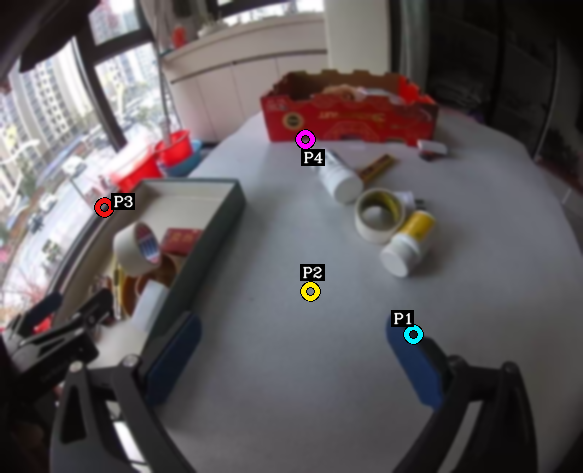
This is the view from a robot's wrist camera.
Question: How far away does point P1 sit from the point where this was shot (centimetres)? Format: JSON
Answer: {"answer_cm": 8.4}

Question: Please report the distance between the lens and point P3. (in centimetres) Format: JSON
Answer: {"answer_cm": 105.3}

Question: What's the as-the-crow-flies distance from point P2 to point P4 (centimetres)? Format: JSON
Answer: {"answer_cm": 28.2}

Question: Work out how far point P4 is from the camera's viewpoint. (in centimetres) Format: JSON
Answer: {"answer_cm": 36.2}

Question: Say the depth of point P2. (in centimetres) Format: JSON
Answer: {"answer_cm": 19.8}

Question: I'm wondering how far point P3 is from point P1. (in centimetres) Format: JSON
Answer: {"answer_cm": 163.5}

